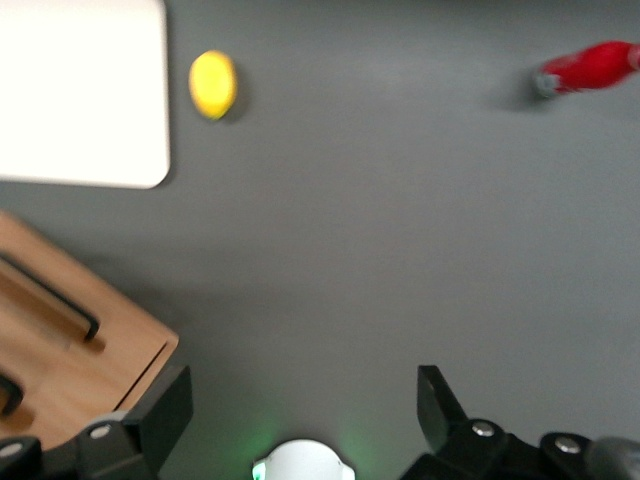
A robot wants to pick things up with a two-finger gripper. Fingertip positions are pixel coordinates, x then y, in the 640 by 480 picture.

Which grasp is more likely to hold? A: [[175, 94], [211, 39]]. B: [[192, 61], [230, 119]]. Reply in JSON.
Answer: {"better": "B", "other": "slips"}

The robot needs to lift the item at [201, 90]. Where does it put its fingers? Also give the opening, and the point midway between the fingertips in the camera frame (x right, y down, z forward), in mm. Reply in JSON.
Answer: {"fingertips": [[199, 112], [235, 58]], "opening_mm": 90, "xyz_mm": [-150, -215, 536]}

